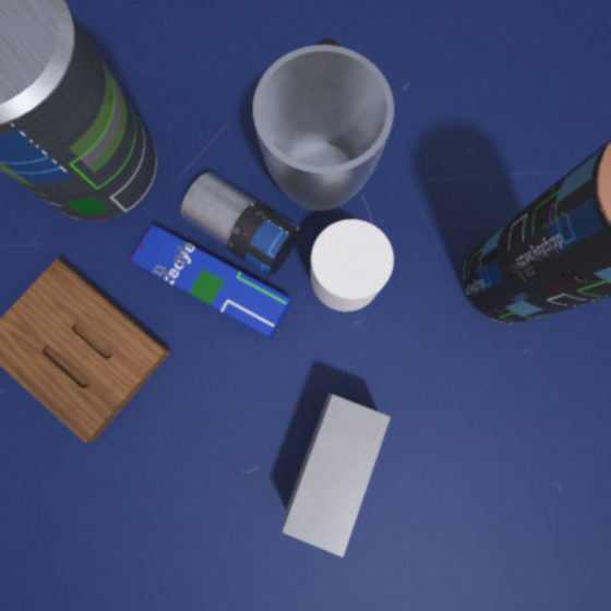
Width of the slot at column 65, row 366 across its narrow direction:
6 millimetres
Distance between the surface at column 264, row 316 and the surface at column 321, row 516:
107 millimetres
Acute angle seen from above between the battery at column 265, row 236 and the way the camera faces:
55 deg
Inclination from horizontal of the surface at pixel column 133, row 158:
90 deg
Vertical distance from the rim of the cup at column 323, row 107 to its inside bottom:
68 millimetres
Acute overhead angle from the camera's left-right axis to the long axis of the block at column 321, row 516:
69 deg
